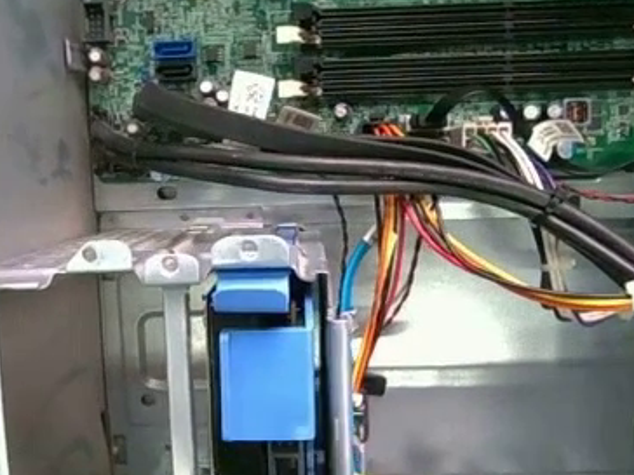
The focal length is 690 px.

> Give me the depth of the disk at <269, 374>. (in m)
0.156 m
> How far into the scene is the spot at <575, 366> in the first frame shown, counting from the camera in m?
0.318 m
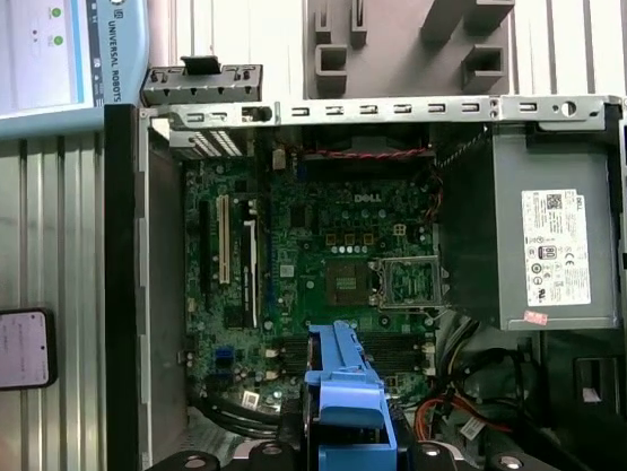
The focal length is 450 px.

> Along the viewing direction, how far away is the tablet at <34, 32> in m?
0.443 m
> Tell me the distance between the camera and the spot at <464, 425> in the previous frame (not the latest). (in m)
0.320 m
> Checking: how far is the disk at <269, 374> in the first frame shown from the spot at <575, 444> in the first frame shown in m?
0.220 m
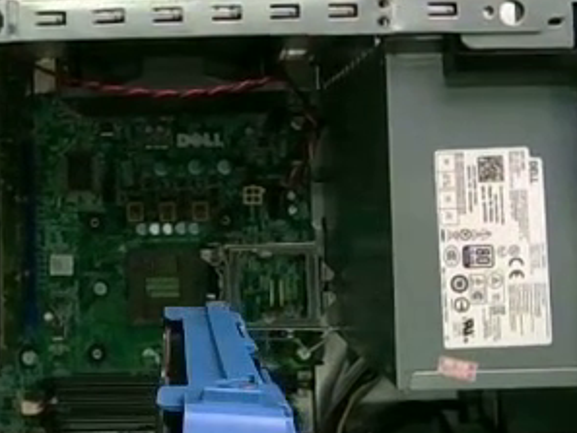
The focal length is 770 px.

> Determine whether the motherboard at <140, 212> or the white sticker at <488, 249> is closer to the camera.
The white sticker
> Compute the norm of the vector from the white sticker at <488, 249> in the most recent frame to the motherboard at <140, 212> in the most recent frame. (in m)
0.196 m
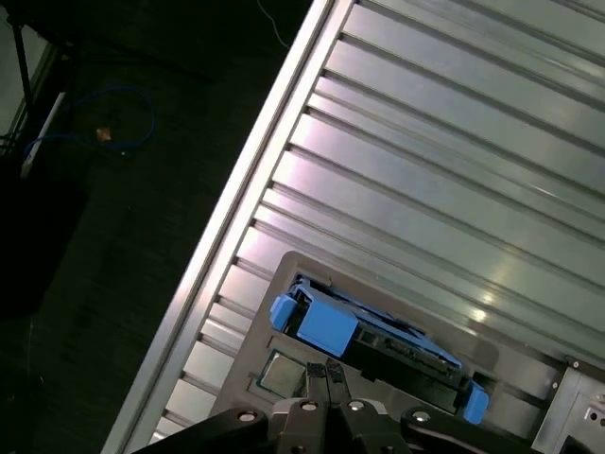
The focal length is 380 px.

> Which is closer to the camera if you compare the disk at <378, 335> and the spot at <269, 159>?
The disk at <378, 335>
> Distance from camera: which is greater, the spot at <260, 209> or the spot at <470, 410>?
The spot at <260, 209>
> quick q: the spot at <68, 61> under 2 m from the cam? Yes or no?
Yes
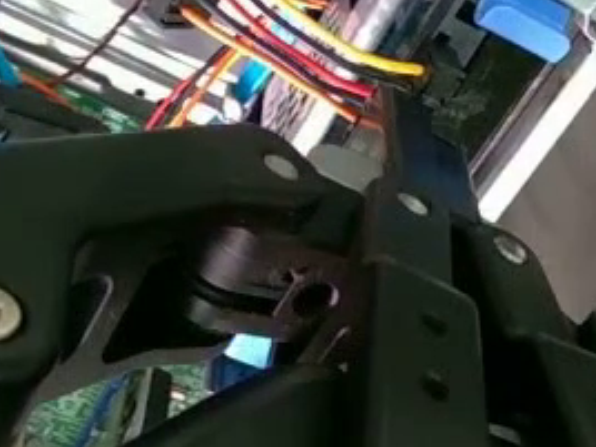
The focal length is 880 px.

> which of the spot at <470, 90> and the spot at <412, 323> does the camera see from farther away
The spot at <470, 90>
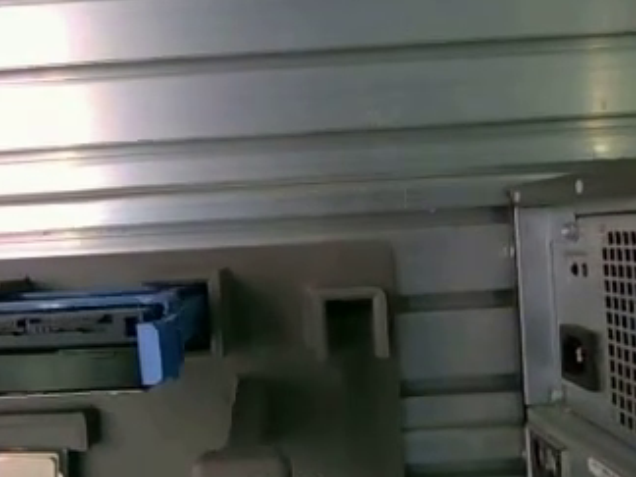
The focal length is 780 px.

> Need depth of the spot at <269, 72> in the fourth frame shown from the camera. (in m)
1.187 m
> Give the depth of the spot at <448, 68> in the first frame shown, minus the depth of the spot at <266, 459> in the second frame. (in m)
0.178 m
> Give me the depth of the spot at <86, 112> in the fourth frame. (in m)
1.195 m
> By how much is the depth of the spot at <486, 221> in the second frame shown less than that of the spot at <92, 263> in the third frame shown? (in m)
0.115 m
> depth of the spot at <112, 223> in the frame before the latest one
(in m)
0.090 m
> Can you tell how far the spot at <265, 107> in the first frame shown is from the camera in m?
0.218 m
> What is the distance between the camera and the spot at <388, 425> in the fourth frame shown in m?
0.103 m
